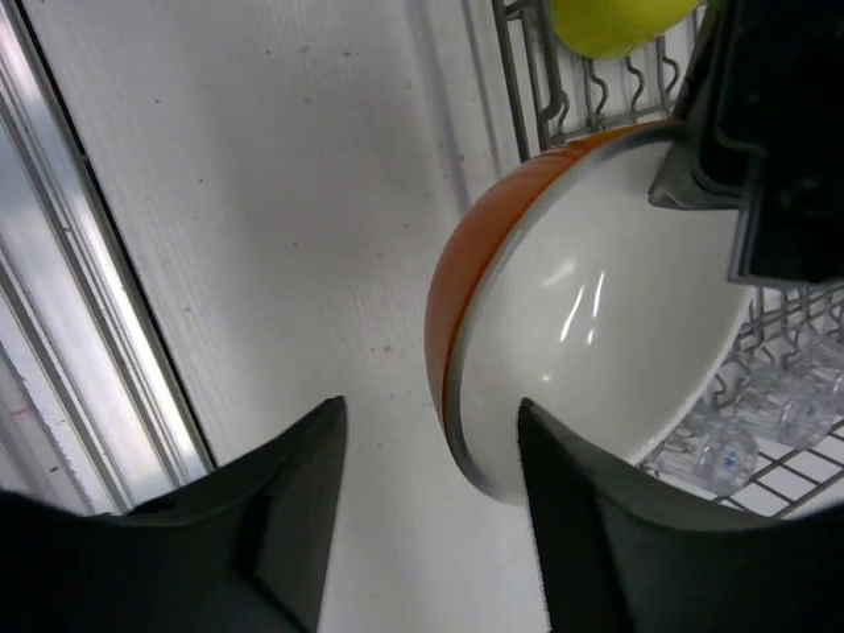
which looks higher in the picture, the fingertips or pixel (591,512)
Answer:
The fingertips
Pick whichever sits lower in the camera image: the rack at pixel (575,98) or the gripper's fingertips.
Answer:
The gripper's fingertips
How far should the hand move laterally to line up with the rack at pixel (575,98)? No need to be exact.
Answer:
Right by 0.09 meters
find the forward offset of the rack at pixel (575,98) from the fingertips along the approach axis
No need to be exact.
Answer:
0.23 meters
